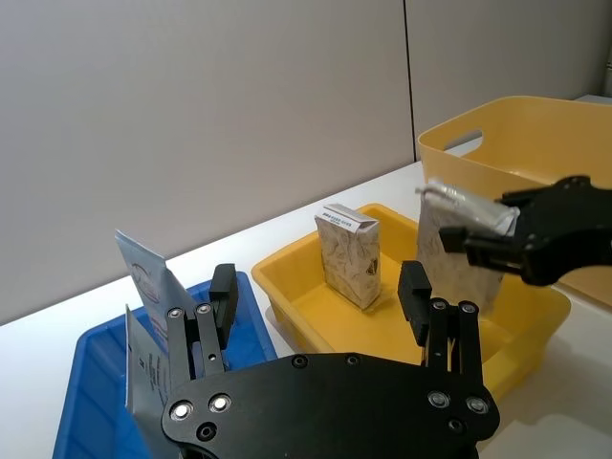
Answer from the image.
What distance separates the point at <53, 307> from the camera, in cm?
51.9 cm

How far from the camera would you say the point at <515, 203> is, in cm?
26.0 cm

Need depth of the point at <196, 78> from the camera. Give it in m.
0.485 m

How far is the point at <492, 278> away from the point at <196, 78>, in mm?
422 mm

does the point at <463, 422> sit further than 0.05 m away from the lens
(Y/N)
Y

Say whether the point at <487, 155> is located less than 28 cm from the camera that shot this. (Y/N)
N

